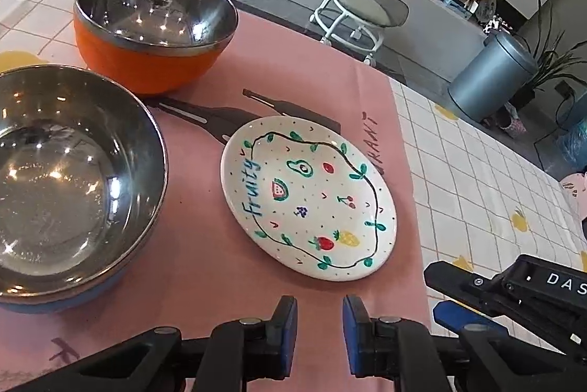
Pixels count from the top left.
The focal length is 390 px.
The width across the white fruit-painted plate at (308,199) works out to 15 cm.
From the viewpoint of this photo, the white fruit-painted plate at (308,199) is 30 cm away.
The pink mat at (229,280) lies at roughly 24 cm from the camera.
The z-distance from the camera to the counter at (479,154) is 52 cm.
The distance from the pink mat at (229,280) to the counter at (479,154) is 42 cm.
